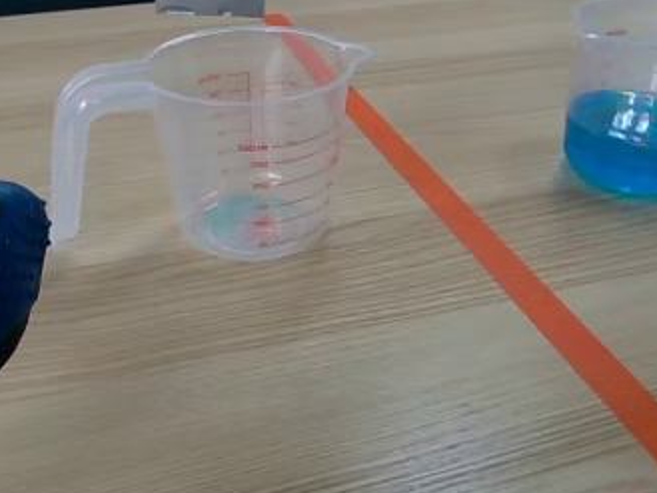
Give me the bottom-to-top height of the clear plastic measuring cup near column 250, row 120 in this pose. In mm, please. 85 millimeters
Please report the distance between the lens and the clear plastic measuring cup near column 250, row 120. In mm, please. 320 millimeters
